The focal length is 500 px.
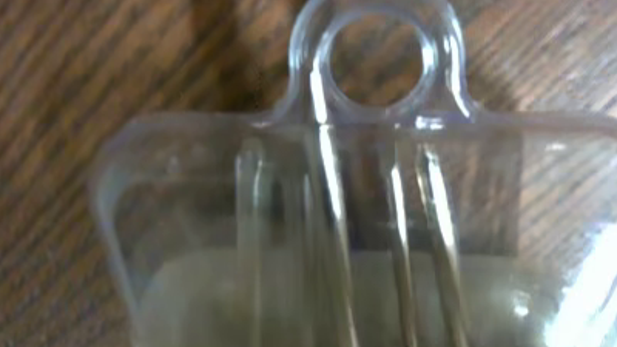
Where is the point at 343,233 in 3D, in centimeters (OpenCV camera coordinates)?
(0.6, 1.0, 8.3)

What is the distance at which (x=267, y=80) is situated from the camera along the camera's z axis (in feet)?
0.267

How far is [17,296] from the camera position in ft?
0.324

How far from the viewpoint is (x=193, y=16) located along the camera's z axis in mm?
82

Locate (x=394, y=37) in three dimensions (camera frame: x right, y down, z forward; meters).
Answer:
(0.013, -0.021, 0.077)

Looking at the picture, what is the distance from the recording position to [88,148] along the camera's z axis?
8.9cm

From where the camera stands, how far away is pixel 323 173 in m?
0.081

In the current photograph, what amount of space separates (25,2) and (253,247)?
5.2 centimetres

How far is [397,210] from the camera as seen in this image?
81mm

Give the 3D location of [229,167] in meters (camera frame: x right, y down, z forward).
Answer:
(-0.013, -0.001, 0.084)

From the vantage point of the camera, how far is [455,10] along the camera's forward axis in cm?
7.7

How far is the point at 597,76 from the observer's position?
0.254ft

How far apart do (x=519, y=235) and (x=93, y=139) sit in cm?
7.4

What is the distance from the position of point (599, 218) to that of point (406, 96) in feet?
0.130

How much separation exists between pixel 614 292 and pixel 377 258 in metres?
0.045

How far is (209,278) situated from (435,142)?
0.045 meters

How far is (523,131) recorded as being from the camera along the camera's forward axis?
7.8cm

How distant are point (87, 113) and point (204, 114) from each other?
0.067 feet
